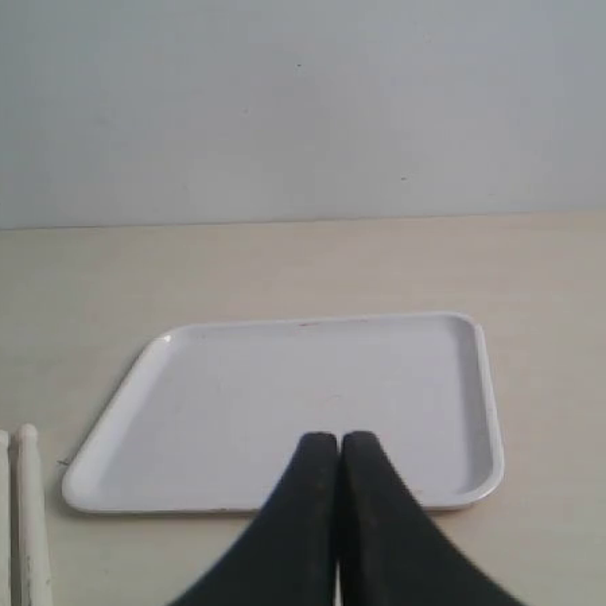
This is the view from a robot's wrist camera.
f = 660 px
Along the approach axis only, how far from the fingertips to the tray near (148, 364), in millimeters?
Approx. 360mm
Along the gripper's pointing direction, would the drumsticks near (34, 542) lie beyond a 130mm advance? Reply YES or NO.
YES
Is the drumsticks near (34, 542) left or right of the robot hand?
Left
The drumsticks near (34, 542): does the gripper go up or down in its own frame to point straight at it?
Down
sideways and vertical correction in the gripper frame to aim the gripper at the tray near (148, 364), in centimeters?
Left by 13.9cm / down by 15.3cm
